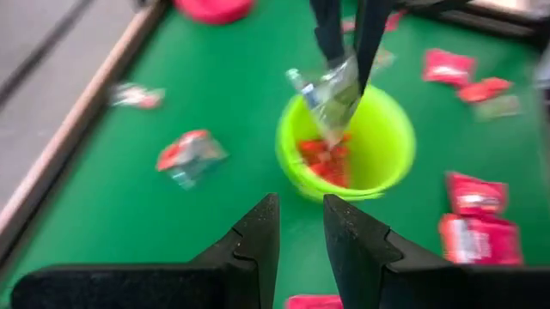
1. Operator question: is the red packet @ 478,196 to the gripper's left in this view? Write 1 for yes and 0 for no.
0
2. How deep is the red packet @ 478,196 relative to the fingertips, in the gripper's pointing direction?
About 0.27 m, forward only.
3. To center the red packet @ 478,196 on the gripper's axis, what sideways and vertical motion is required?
It's 0.28 m right and 0.14 m down.
